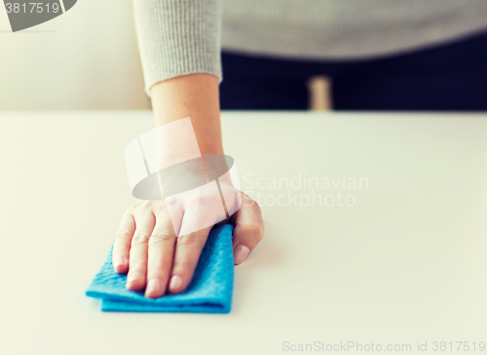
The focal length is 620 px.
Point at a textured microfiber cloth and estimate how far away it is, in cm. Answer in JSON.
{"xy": [193, 298], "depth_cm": 57.7}
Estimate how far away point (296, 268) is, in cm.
64.9
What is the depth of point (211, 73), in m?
0.789
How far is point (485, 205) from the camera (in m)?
0.777
